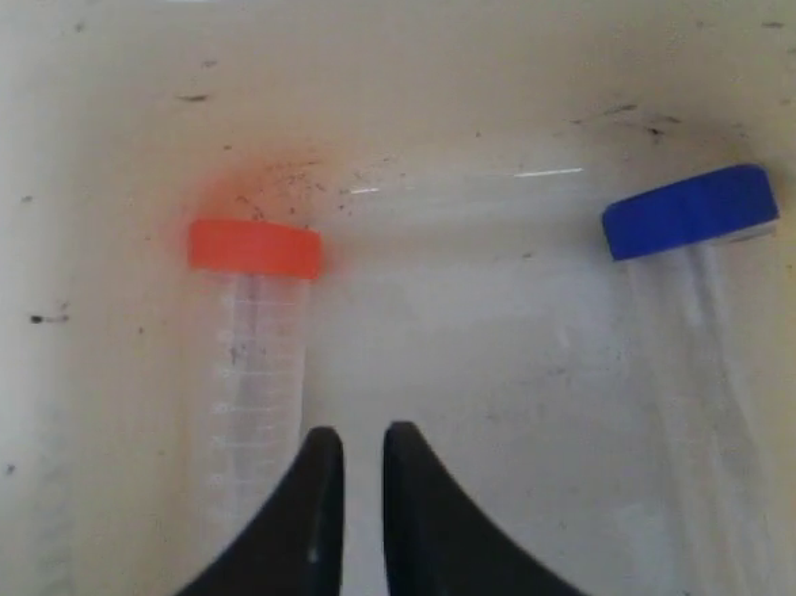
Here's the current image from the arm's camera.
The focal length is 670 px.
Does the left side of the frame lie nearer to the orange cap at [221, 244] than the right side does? Yes
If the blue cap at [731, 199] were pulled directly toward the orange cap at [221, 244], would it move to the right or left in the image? Left
